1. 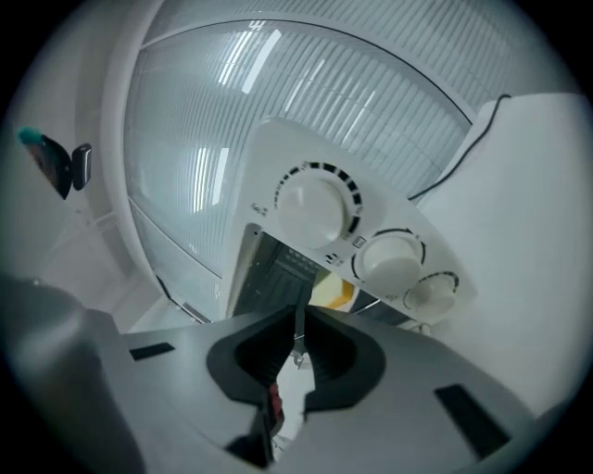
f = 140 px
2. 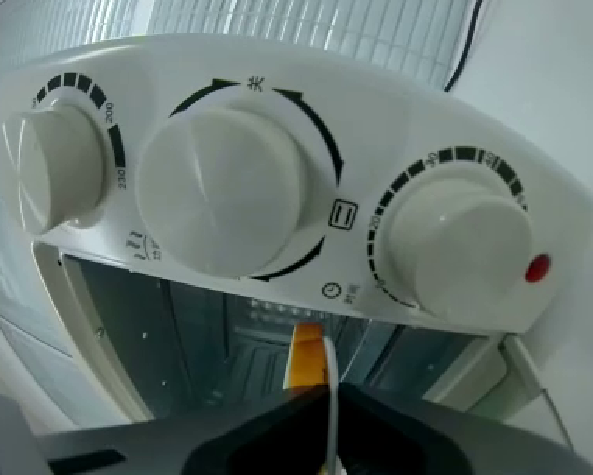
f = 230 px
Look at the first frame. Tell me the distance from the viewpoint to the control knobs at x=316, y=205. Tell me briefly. Estimated at 6.8 cm.
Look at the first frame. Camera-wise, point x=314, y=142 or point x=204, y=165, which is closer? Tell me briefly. Point x=314, y=142 is closer.
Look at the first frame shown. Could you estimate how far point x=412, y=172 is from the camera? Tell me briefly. Depth: 28.0 cm.
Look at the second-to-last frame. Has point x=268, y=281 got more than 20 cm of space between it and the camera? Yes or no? yes
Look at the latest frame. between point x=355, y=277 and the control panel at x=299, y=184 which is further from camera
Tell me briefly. Point x=355, y=277 is the farther one.
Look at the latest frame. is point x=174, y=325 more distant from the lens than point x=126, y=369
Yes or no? yes
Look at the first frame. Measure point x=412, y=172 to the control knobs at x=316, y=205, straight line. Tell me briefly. Looks like 38.2 cm.
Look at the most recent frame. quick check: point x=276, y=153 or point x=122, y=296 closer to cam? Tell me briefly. I'd say point x=276, y=153.
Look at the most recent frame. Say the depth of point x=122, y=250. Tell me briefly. That's 7.3 cm.
